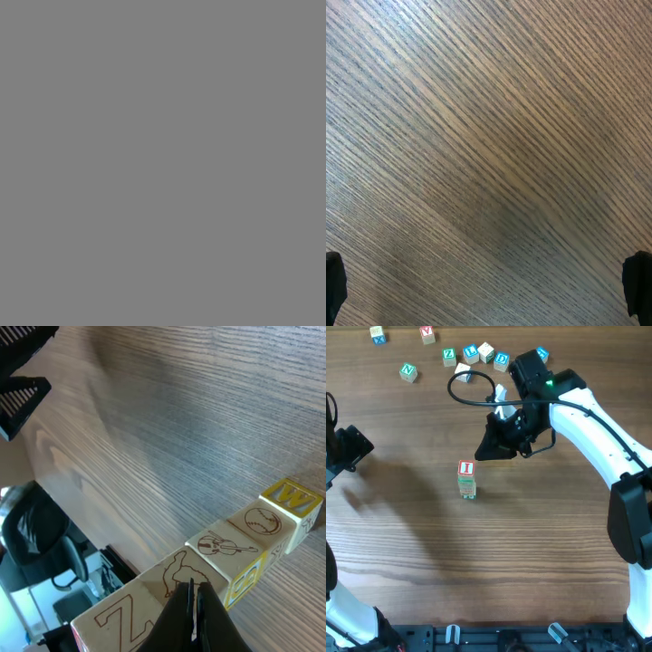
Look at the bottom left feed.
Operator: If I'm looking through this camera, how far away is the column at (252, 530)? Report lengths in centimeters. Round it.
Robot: 15
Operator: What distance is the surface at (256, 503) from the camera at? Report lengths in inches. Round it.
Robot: 7
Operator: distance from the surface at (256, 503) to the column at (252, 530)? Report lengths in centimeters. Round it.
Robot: 2
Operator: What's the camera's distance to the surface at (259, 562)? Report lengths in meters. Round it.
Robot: 0.14
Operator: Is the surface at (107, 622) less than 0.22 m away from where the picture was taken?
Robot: yes
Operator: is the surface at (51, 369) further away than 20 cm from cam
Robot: yes
